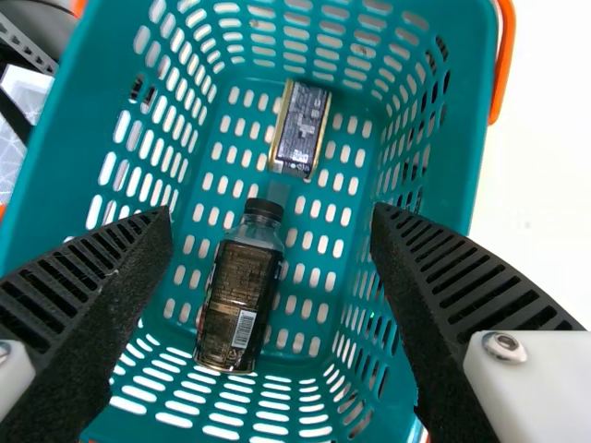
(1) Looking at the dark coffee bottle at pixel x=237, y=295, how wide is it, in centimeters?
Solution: 6.3 cm
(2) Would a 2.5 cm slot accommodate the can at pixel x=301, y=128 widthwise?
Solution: no
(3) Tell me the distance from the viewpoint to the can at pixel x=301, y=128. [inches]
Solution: 14.8 in
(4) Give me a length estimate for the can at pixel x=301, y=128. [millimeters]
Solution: 100 mm
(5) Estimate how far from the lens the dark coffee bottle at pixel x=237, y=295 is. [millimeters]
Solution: 331 mm
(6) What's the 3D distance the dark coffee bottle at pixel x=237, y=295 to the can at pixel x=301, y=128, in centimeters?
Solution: 18.1 cm
